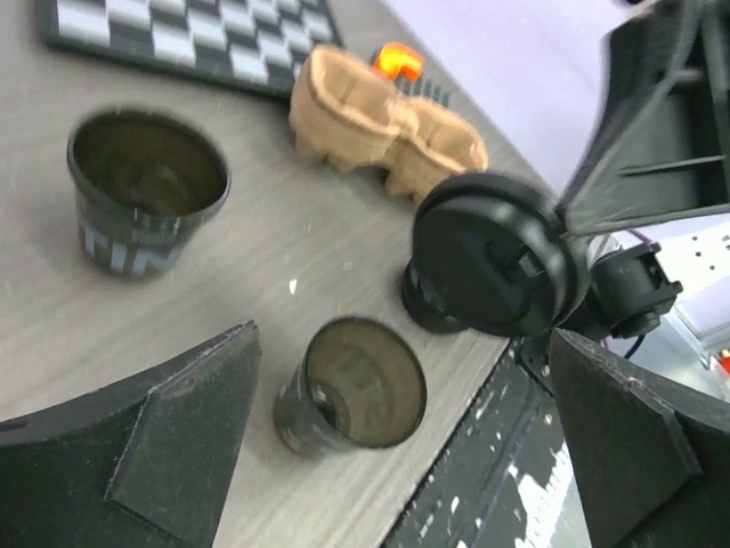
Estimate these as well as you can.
<question>How far away from the viewer does the brown pulp carrier at pixel x=384, y=114 sit? Roughly is fine.</question>
<answer>That's 20 in.</answer>
<question>How far off is point x=275, y=85 from whoever took this picture? Roughly is fine.</question>
<answer>Point x=275, y=85 sits about 21 in away.</answer>
<question>Which one is more distant from the lens: the round black lid at pixel x=492, y=252 or point x=39, y=314?</question>
<answer>That would be point x=39, y=314.</answer>
<question>Say which is more distant from the camera: point x=710, y=154 or point x=250, y=123.</question>
<answer>Point x=250, y=123 sits farther back.</answer>
<question>Which one is less deep in the scene, point x=598, y=428 or point x=452, y=247?</question>
<answer>Pretty sure it's point x=598, y=428.</answer>
<question>For the log: distance between the brown pulp carrier at pixel x=384, y=114 and the round black lid at pixel x=492, y=252? Roughly is fine.</question>
<answer>Best guess: 13 in.</answer>
